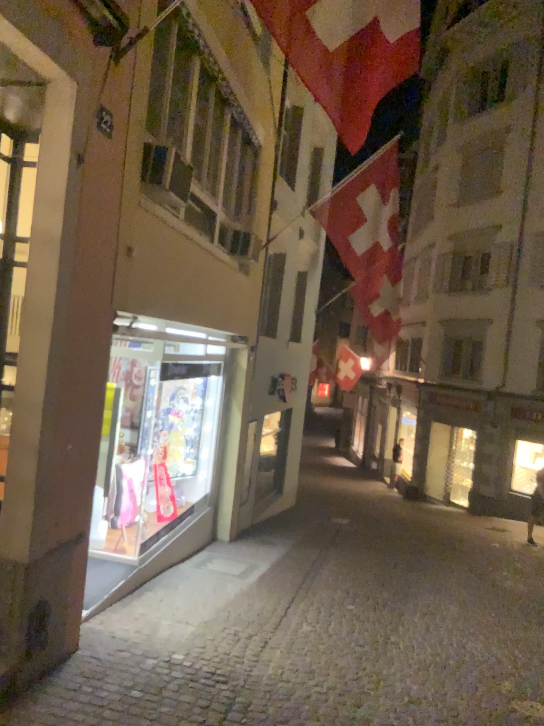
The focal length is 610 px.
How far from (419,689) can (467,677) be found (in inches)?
19.1

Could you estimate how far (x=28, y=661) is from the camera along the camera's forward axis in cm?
363

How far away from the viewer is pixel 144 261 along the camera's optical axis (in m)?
4.74

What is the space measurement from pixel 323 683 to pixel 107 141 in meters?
3.84

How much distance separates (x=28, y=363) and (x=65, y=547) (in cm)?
122

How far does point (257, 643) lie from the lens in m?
4.65

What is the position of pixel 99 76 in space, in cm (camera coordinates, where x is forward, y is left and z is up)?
(365, 103, 167)

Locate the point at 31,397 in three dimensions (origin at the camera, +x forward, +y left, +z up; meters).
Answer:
(3.56, 1.41, -0.25)

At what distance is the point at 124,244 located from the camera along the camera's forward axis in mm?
4480

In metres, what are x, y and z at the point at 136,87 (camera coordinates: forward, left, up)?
(4.19, 0.93, 1.84)

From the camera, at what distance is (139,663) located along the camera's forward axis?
4.03 m

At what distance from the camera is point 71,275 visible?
361 centimetres

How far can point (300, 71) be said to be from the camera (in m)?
3.64

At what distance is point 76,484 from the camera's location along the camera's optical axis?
12.8ft

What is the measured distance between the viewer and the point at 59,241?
3494 mm
